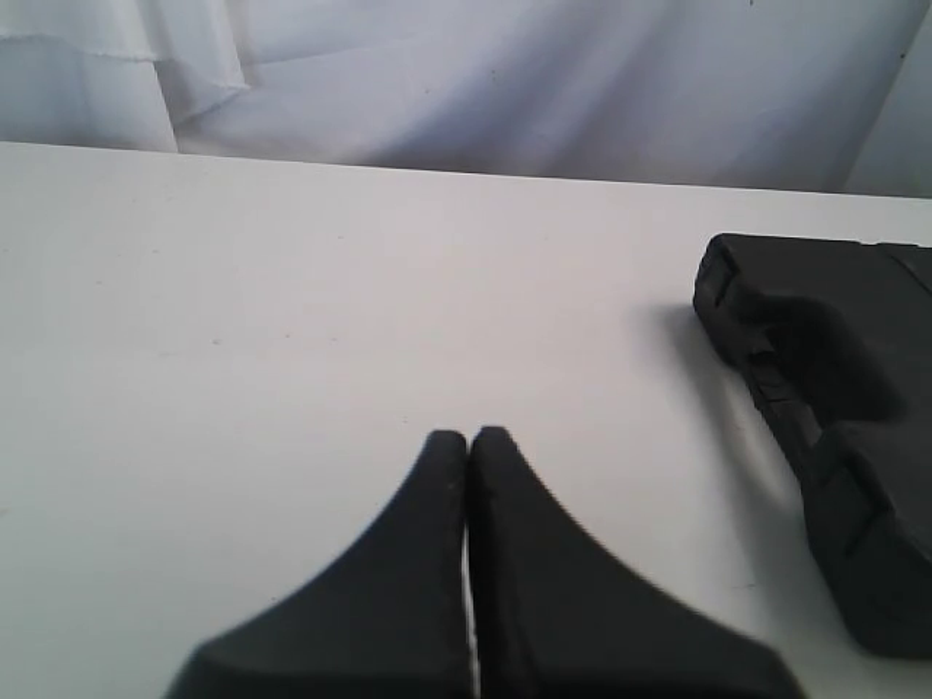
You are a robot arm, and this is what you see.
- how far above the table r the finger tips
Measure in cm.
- I'd estimate 17.4 cm.
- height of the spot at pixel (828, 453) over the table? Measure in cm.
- It's 5.1 cm up.
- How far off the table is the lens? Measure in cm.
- It's 26.7 cm up.
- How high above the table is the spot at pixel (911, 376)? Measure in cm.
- It's 5.7 cm up.
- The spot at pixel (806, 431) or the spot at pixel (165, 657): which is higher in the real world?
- It's the spot at pixel (806, 431).
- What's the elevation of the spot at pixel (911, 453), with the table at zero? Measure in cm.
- Its height is 6.0 cm.
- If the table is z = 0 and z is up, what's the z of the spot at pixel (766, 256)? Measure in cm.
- It's 5.6 cm up.
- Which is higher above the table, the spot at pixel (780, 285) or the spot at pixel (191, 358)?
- It's the spot at pixel (780, 285).
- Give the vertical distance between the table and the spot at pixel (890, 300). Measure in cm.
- It's 5.4 cm up.
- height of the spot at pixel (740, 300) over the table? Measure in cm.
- It's 4.7 cm up.
